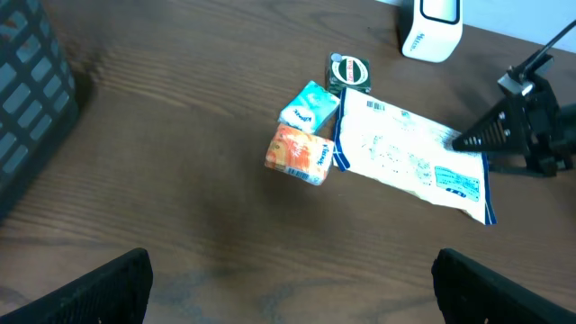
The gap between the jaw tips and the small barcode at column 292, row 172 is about 25.3 centimetres.
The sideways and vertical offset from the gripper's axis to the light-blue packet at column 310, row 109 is 2.6 centimetres to the right and 3.2 centimetres down.
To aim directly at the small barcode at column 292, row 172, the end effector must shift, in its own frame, down.
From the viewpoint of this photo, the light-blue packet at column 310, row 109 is 37.3 centimetres away.
